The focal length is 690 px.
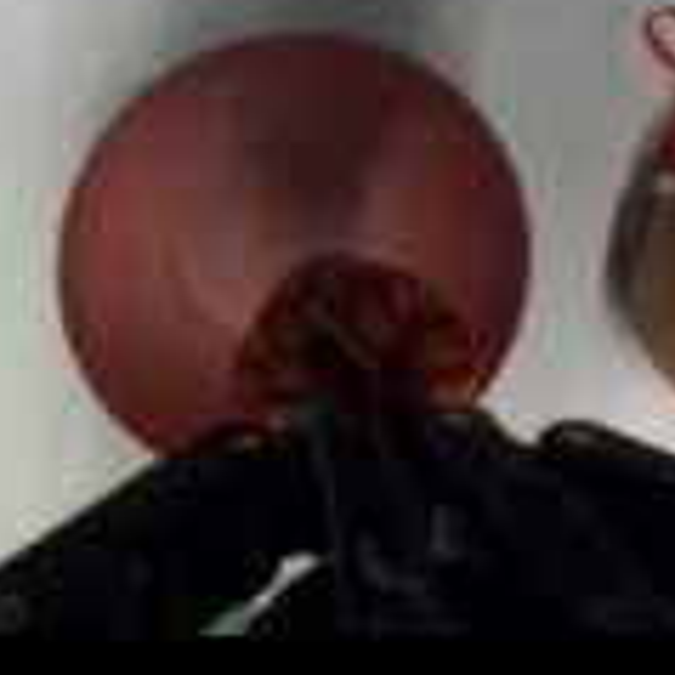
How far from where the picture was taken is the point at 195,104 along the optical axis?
25.9cm

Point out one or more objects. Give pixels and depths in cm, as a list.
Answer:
- red ball (360,343): 15.3 cm

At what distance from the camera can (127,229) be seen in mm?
272

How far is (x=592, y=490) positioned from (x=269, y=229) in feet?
0.688

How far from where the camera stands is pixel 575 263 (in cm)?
33.1

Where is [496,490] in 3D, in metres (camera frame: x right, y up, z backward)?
(0.021, -0.020, -0.098)

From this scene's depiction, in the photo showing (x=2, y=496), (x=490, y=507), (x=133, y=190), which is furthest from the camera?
(x=2, y=496)

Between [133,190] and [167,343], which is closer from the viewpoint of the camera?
[133,190]

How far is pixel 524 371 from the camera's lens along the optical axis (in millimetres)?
345

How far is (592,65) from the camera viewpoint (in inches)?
11.94

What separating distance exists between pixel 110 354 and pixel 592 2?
24.8 cm

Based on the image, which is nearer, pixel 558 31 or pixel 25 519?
pixel 558 31

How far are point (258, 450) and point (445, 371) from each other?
6.5 cm

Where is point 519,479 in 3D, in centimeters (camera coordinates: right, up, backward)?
(2.4, -1.9, -10.0)

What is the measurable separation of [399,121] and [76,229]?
0.439 ft

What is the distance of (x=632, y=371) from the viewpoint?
353 mm

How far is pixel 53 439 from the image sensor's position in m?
0.321

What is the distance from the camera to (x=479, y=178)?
0.271 m
